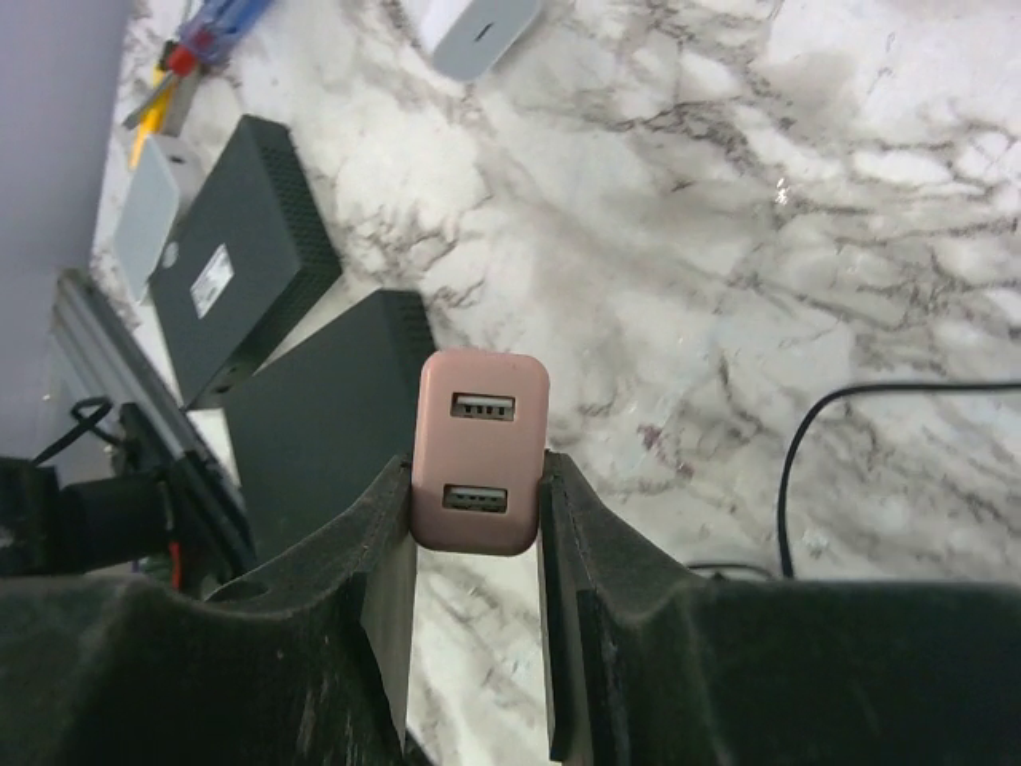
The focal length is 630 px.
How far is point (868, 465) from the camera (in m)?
0.179
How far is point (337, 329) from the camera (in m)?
0.289
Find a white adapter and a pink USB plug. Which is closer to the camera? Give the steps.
White adapter: at (466, 35), depth ~ 21.6 cm
Pink USB plug: at (484, 399), depth ~ 12.4 cm
Compare the depths: 12.4 < 21.6
Answer: pink USB plug
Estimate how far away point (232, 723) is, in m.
0.049
